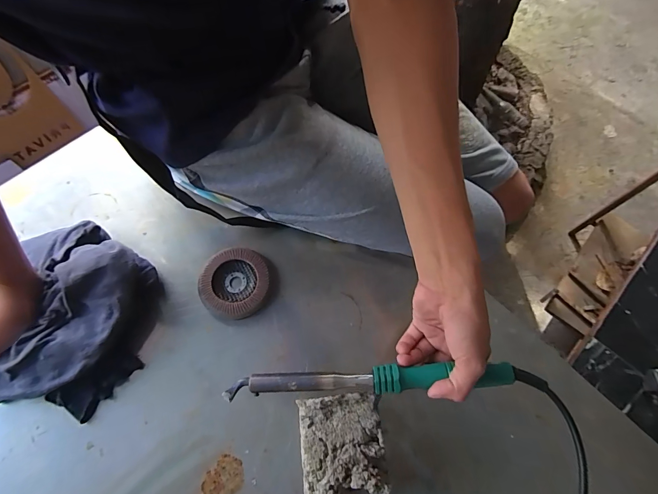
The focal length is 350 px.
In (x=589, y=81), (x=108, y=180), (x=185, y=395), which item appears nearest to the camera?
(x=185, y=395)

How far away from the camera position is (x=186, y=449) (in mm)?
378

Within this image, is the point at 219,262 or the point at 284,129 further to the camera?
the point at 219,262

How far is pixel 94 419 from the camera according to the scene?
384 mm

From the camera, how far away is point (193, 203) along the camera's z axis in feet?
1.412

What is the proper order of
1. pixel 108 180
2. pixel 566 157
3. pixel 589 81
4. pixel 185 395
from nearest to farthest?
pixel 185 395, pixel 108 180, pixel 566 157, pixel 589 81

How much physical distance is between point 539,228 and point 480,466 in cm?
121.8

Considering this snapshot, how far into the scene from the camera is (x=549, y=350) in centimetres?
43.0

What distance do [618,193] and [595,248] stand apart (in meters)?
0.388

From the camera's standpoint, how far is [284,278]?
0.450m

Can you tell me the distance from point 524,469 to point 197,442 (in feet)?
1.172

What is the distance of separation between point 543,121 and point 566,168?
0.748 ft

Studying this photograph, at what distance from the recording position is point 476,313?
0.299 m

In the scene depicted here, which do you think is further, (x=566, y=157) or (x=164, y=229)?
(x=566, y=157)

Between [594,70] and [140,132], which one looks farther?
[594,70]

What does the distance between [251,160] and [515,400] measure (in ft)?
1.322

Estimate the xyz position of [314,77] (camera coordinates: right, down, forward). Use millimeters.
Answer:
(-18, -205, 425)

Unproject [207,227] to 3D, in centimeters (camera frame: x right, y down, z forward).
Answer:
(-17.0, -2.7, 48.2)

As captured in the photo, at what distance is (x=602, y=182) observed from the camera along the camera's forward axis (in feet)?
4.825

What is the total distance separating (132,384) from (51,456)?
0.108m

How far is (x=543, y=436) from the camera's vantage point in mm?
387

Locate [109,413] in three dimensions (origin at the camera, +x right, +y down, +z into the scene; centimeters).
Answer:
(-25.2, 19.0, 38.7)

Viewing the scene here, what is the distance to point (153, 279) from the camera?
17.18 inches
